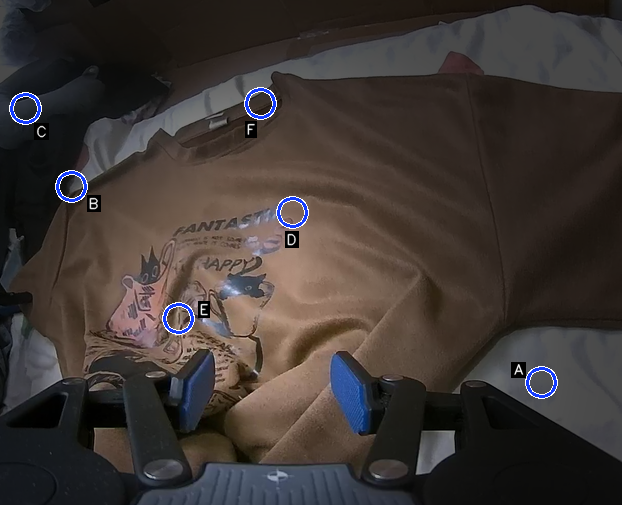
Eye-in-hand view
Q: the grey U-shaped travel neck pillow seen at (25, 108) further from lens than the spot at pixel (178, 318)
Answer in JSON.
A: {"estimate": true}
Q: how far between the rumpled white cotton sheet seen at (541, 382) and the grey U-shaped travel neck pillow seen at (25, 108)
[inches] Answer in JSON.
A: {"estimate_in": 32.4}
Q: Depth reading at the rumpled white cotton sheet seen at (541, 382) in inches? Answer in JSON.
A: {"estimate_in": 8.1}
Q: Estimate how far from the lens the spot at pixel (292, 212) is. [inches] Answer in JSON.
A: {"estimate_in": 13.0}
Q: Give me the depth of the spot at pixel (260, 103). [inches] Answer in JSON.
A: {"estimate_in": 17.0}
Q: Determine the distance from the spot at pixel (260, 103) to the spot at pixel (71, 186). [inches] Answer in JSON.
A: {"estimate_in": 14.1}
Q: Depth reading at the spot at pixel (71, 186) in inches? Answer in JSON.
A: {"estimate_in": 21.3}
